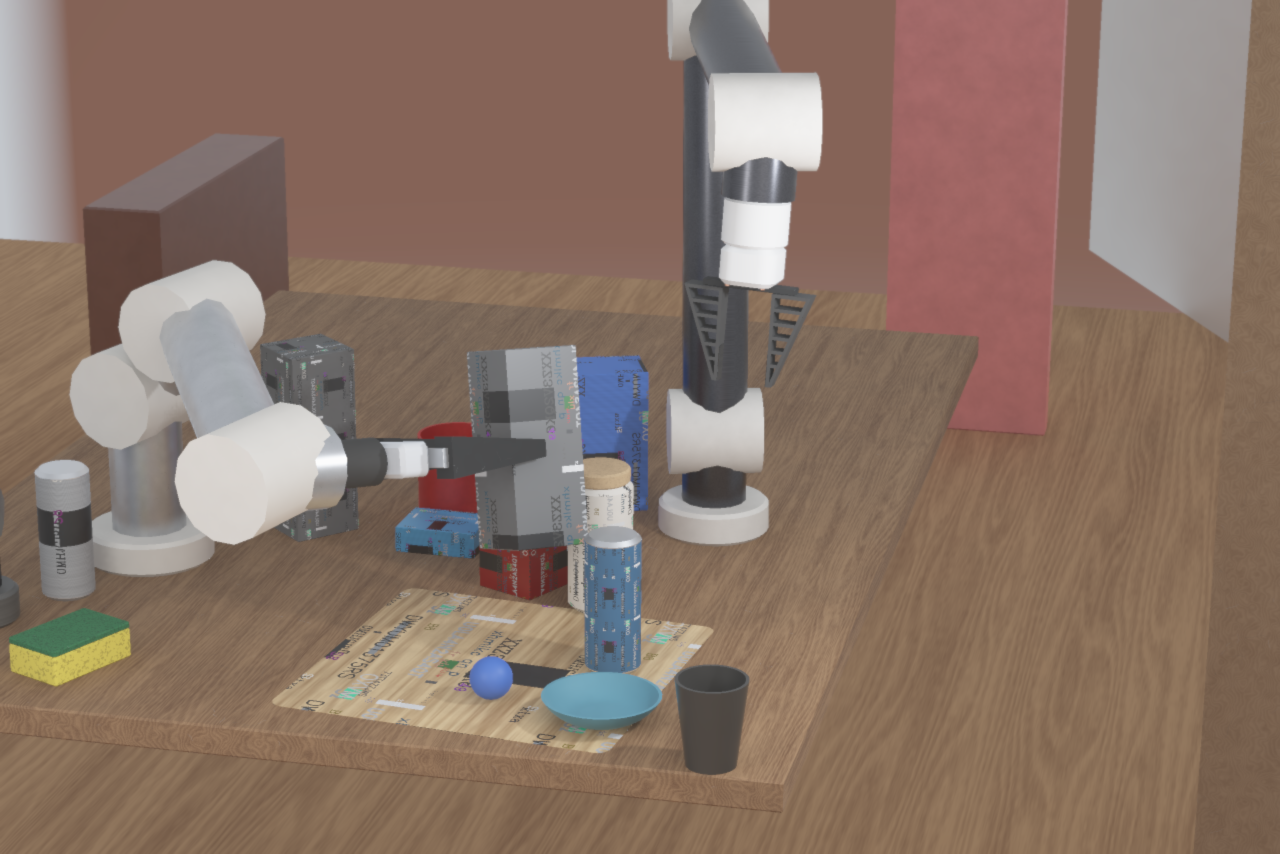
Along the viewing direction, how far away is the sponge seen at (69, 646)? About 2.70 metres.
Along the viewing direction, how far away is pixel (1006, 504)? About 5.78 metres.
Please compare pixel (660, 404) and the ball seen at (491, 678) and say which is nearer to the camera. The ball seen at (491, 678).
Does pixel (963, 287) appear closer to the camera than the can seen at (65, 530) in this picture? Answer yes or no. No.
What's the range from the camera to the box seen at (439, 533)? About 3.03 metres.
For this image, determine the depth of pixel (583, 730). About 2.61 metres.
